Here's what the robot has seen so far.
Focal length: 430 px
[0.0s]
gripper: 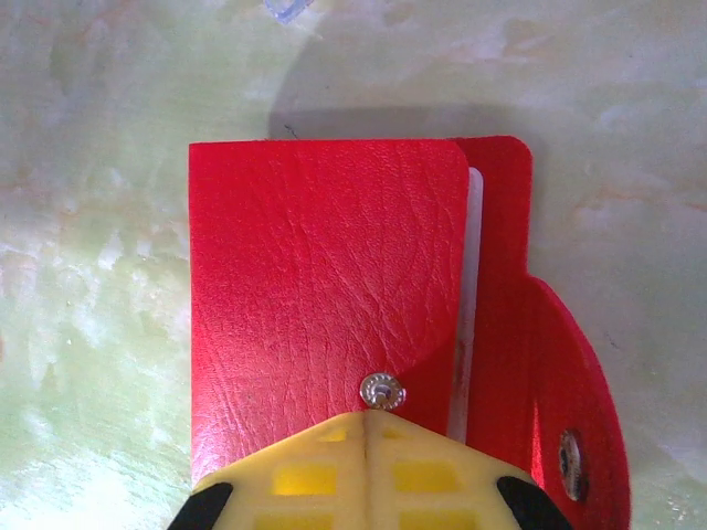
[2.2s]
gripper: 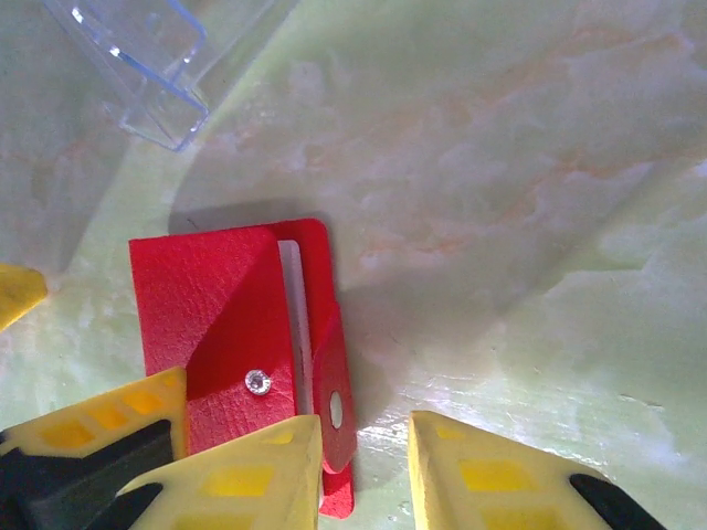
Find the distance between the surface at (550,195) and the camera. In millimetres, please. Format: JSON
{"result_mm": 124}
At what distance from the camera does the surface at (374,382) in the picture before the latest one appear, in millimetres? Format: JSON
{"result_mm": 93}
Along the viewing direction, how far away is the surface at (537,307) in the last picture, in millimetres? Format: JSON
{"result_mm": 128}
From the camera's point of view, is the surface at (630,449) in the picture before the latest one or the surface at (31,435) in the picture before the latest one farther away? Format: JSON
{"result": "surface at (31,435) in the picture before the latest one"}
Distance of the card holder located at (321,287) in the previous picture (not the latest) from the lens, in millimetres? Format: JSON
{"result_mm": 97}
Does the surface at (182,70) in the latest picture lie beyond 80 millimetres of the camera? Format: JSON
{"result": true}
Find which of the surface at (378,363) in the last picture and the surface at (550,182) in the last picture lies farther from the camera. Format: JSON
{"result": "surface at (378,363) in the last picture"}
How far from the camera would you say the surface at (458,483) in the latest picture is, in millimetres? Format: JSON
{"result_mm": 64}
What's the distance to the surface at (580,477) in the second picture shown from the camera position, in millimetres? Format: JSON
{"result_mm": 63}
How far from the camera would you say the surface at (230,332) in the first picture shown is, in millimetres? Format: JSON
{"result_mm": 108}
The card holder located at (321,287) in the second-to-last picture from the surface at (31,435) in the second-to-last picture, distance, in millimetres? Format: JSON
{"result_mm": 148}
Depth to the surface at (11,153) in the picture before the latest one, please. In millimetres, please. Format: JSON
{"result_mm": 154}
